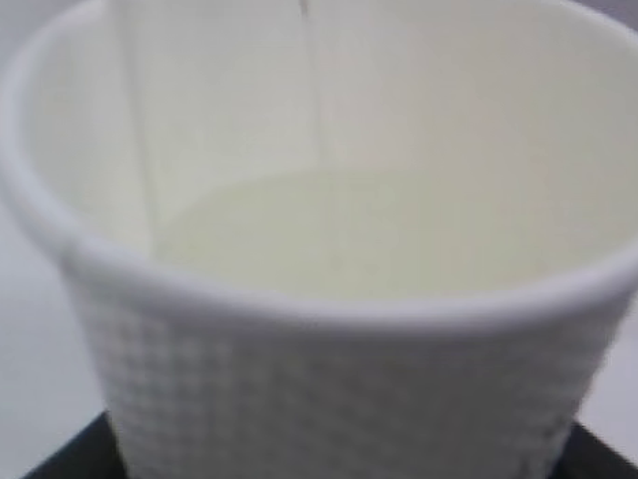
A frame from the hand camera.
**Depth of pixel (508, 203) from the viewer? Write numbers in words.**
Twelve centimetres

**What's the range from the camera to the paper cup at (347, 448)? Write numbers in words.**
Six centimetres

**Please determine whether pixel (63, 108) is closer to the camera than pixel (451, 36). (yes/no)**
Yes

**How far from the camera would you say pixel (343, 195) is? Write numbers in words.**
Thirteen centimetres

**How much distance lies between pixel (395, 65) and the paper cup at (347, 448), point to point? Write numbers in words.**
Eight centimetres

